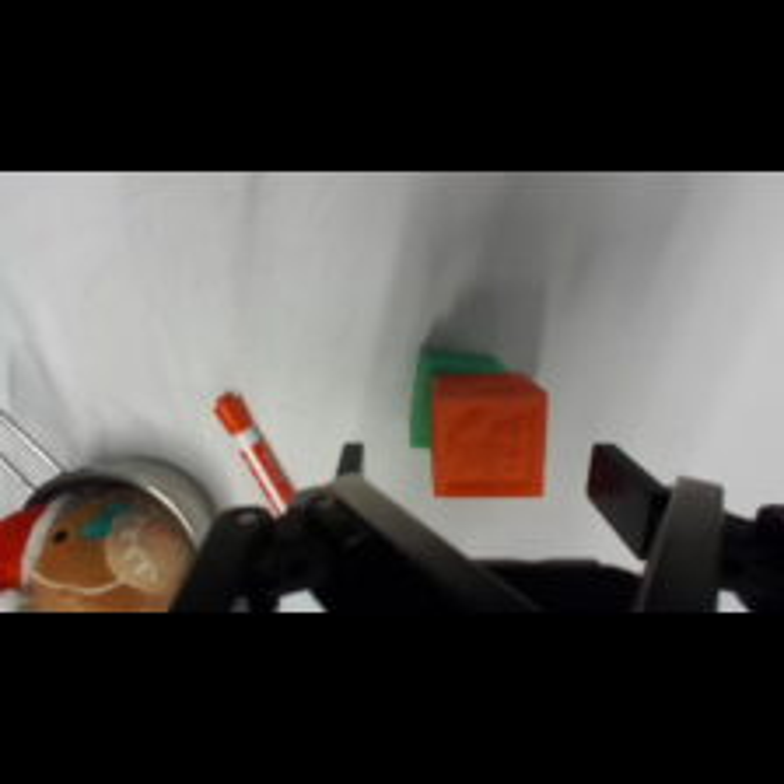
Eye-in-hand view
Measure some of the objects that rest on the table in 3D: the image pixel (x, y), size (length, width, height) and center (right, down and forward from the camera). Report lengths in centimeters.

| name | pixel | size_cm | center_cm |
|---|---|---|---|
| red marker | [232, 411] | [9.6, 1.9, 1.6] | [-10.0, 4.5, 31.8] |

